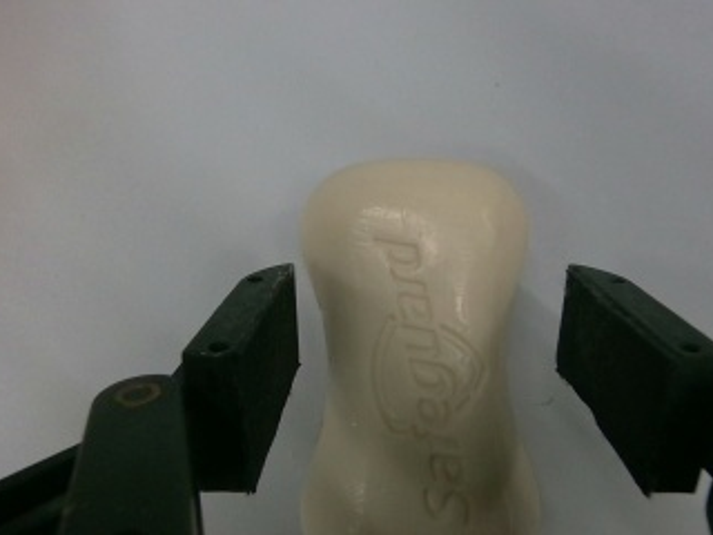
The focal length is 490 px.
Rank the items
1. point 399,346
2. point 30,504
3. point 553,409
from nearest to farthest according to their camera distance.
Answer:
point 30,504, point 399,346, point 553,409

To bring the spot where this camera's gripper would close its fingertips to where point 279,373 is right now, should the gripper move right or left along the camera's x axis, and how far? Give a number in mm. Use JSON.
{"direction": "left", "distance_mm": 30}

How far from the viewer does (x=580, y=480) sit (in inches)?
4.69

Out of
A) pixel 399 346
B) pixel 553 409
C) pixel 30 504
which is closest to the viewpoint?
pixel 30 504

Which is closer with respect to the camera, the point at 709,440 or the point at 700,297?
the point at 709,440

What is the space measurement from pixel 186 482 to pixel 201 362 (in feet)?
0.06

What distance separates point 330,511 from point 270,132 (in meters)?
0.09

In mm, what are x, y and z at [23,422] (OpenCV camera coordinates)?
(-85, 40, 129)

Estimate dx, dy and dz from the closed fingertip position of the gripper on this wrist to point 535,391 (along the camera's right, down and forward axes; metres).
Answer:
(0.030, 0.025, 0.010)

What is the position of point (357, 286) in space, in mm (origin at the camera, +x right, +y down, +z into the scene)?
(0, 4, 98)

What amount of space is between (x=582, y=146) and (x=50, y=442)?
6.27 inches

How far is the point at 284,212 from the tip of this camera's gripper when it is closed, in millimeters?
45

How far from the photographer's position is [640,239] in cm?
12.4

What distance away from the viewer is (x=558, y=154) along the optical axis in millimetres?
127

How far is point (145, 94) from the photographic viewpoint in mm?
135

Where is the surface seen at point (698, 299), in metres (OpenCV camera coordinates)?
(0.090, 0.009, 0.121)

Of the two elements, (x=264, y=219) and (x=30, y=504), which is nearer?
(x=30, y=504)

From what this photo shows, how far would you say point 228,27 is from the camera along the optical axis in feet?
0.45

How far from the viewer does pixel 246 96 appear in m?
0.13

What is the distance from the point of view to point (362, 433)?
0.10 metres

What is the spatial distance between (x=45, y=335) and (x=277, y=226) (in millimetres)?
66

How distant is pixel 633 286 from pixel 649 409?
0.079 feet

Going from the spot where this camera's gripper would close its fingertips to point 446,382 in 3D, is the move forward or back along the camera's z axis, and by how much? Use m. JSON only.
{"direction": "back", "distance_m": 0.018}

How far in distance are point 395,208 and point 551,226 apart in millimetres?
52

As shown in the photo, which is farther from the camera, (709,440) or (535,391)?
(535,391)

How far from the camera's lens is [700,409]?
0.06 metres

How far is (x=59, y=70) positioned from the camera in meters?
0.14
